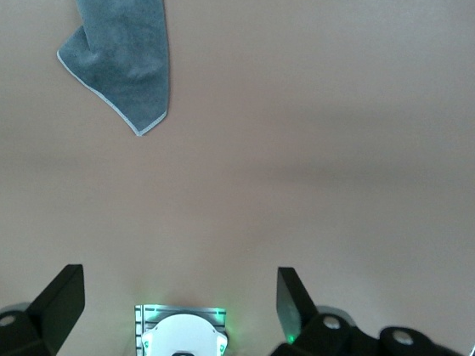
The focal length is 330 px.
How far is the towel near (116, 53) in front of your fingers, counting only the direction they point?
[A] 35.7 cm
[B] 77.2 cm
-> [A]
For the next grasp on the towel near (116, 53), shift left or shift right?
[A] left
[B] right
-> [A]
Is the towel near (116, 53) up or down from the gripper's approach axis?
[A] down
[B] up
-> [B]
